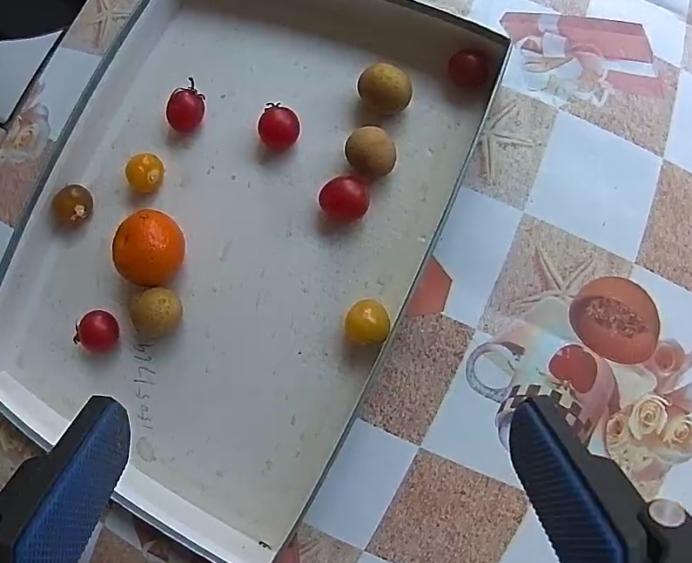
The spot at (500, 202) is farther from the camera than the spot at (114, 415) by 0.158 m.
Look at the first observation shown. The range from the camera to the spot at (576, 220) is 0.257 m.
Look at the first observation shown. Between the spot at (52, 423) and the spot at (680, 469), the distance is 0.349 m.
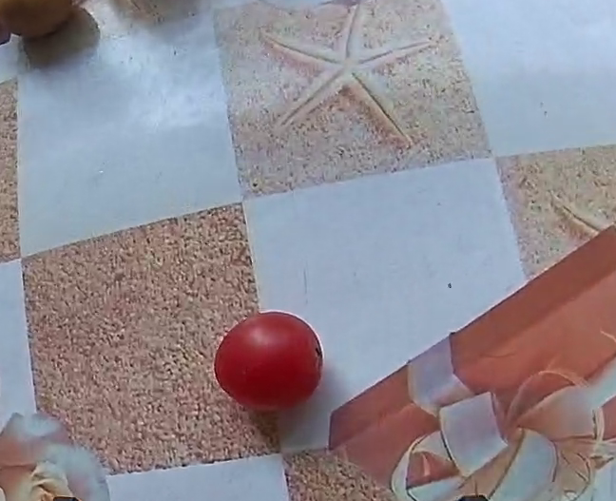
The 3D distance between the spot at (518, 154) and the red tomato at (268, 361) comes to 0.085 m.
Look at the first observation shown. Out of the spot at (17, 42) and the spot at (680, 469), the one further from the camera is the spot at (17, 42).
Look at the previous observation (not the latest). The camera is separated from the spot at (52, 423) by 0.268 m.
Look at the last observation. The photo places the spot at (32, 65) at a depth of 0.170 m.
